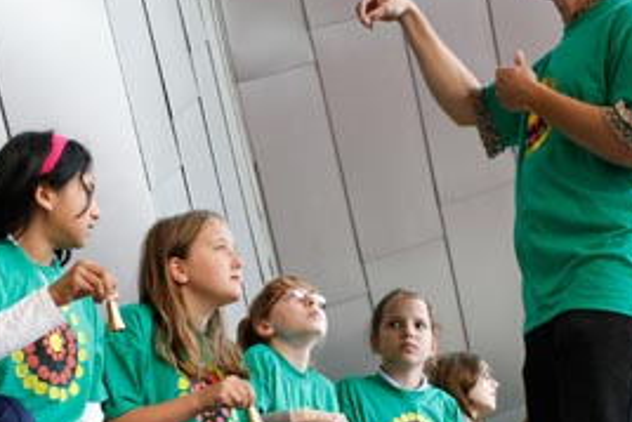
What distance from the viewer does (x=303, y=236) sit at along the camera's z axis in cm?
640

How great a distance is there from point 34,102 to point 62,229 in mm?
875

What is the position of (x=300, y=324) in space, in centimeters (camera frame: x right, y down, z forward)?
(-4, 31, 440)

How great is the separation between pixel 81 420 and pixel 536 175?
107 centimetres

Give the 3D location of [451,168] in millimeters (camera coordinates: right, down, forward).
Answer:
(571, -178, 6926)

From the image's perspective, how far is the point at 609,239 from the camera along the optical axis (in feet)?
9.33

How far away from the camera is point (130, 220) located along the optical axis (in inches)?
177

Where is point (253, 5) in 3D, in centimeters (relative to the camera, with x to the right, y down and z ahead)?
(-24, -77, 617)

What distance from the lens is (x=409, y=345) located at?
15.9 ft

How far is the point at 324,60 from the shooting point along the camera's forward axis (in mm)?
6394

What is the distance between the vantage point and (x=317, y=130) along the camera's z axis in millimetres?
6427

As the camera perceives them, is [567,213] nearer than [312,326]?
Yes

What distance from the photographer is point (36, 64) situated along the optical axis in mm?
4265

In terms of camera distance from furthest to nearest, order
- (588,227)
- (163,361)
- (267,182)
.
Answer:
(267,182)
(163,361)
(588,227)

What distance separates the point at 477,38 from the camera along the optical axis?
6.80 metres

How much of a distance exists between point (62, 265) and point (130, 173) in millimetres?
919

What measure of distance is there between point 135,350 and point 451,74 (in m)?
1.01

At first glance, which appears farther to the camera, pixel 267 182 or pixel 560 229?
pixel 267 182

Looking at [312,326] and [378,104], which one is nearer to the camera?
[312,326]

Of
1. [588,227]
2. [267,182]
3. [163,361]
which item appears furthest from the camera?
[267,182]

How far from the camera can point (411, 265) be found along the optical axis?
6.85 metres

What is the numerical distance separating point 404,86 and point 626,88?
3.73m

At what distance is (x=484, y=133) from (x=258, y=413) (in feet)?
3.45
